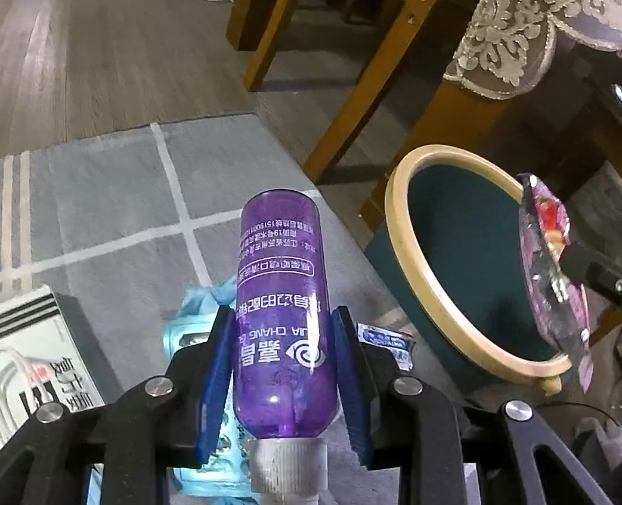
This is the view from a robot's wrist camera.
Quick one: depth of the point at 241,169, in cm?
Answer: 28.9 cm
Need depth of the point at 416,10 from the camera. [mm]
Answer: 407 mm
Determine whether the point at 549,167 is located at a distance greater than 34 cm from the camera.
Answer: yes
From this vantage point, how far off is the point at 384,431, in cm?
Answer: 7.1 cm
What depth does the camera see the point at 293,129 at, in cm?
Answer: 74.4 cm
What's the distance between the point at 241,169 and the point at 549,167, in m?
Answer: 0.646 m
